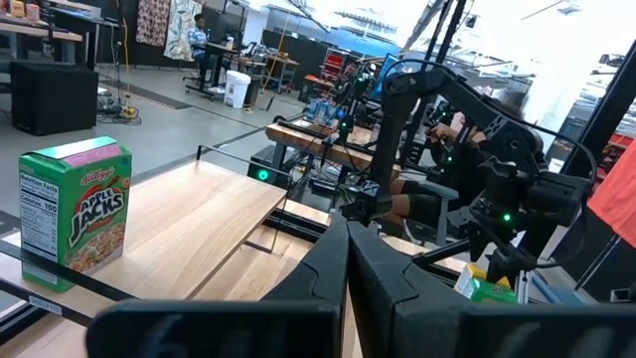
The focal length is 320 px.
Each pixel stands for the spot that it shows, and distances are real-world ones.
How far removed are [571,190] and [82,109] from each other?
3524mm

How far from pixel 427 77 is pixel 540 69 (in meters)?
4.846

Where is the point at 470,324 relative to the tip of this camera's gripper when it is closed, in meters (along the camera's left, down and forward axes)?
(-0.007, -0.003, -0.073)

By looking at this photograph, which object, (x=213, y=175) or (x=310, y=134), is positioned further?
(x=310, y=134)

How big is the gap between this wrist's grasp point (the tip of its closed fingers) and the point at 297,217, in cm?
73.2

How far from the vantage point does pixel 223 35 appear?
4.958 m

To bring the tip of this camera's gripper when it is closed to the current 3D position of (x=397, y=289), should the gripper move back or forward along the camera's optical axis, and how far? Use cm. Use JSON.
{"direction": "back", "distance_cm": 4.7}

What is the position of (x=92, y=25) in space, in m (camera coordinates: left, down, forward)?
(2.306, -1.587, 3.231)

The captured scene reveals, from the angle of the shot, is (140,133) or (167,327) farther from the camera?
(140,133)

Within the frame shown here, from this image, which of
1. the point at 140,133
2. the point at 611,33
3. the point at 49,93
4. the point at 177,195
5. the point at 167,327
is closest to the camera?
the point at 167,327

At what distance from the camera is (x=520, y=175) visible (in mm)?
512

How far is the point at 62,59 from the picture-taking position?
10.290 ft

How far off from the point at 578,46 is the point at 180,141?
16.660 feet

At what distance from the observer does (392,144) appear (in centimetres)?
69.6

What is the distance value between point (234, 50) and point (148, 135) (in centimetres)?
232.5

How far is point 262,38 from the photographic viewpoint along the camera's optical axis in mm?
5031

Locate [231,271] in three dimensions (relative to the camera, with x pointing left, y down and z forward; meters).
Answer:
(0.166, 0.168, 0.599)

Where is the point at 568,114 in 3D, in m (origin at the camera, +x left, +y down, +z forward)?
(-3.412, -0.917, 4.363)

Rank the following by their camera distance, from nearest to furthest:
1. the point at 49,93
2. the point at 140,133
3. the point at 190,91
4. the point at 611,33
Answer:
the point at 49,93
the point at 140,133
the point at 611,33
the point at 190,91

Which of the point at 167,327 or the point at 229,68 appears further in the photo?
the point at 229,68

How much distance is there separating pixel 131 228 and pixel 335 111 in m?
1.774

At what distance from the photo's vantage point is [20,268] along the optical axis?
291mm

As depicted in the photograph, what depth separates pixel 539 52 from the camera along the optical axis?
14.085 feet

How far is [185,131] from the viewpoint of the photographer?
3682 mm

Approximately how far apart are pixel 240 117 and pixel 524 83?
4.051 metres

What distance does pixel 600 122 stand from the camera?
1.965ft

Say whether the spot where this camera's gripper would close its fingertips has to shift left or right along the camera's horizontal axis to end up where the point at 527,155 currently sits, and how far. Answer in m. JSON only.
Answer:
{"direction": "right", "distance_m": 0.317}
